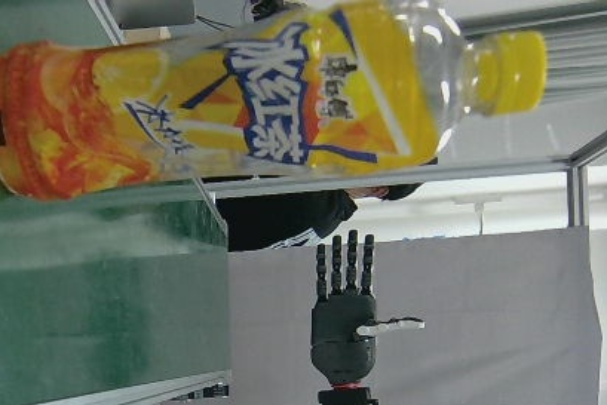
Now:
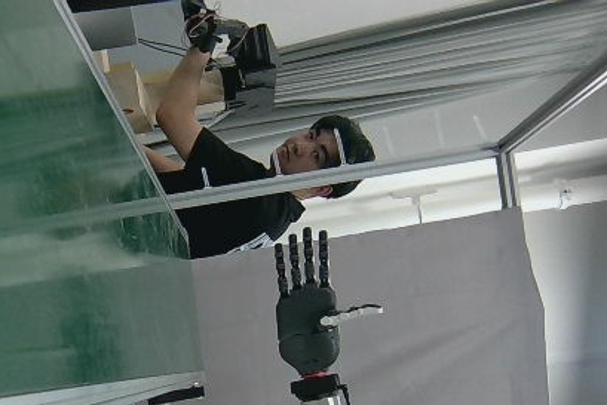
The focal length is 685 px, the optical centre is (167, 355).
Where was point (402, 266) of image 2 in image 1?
[453, 278]
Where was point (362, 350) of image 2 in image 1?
[400, 364]
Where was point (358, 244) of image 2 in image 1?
[409, 251]
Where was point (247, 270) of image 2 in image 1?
[288, 268]
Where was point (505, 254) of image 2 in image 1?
[565, 275]
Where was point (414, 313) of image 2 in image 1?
[460, 329]
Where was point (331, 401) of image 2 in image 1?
out of view
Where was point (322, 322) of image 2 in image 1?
[359, 331]
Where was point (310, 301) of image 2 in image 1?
[349, 308]
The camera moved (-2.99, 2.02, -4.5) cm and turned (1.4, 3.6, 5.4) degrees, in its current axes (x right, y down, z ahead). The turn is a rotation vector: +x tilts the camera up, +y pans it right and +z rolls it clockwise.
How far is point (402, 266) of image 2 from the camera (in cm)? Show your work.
Same point in image 1: (453, 278)
Lens distortion: small
Corrected for the turn = (453, 278) rotated by (-1.4, -3.6, -5.4) degrees = (396, 273)
Shift in y = 273 - 266 = 7 px, too small to triangulate
Depth by eye ≈ 157.3 cm
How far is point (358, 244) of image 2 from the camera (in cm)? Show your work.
Same point in image 1: (409, 251)
Lens distortion: small
Corrected for the turn = (409, 251) rotated by (-1.4, -3.6, -5.4) degrees = (351, 250)
Shift in x = 351 - 358 = -7 px, too small to triangulate
Depth by eye ≈ 159.3 cm
